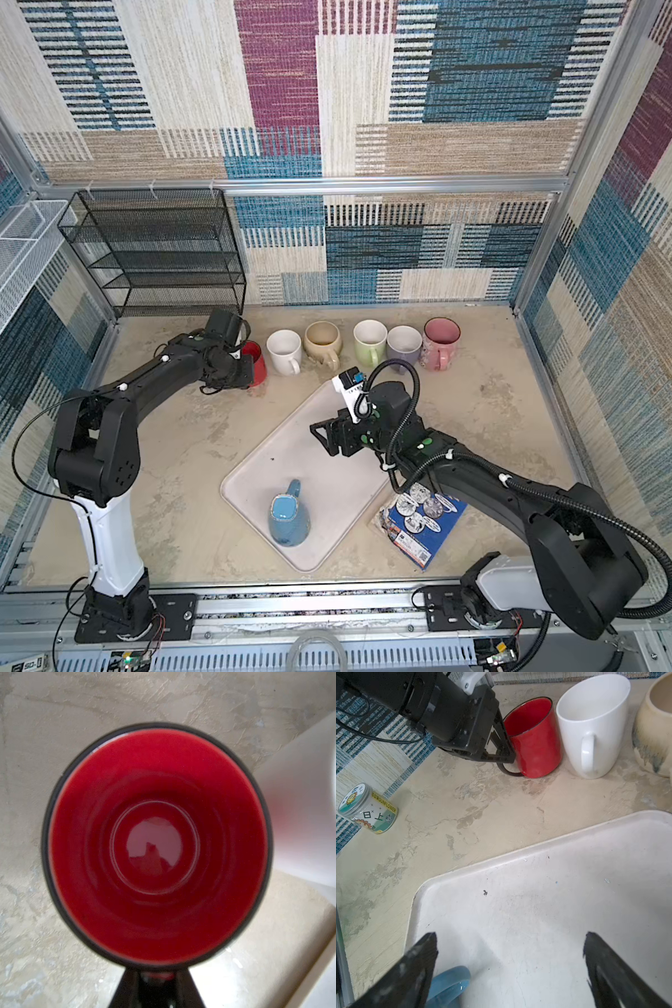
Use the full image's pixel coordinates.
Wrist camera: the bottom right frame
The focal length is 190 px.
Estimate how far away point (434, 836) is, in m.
0.39
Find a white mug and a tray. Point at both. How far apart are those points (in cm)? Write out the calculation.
White mug: at (591, 730), depth ≈ 21.7 cm
Tray: at (608, 876), depth ≈ 22.0 cm
Gap across the image ≈ 15.8 cm
Depth gap = 22.0 - 21.7 = 0.3 cm
Distance = √(gap across the image² + depth gap²) = √(15.8² + 0.3²) = 15.8 cm
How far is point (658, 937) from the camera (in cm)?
17.9
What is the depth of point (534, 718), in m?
0.32
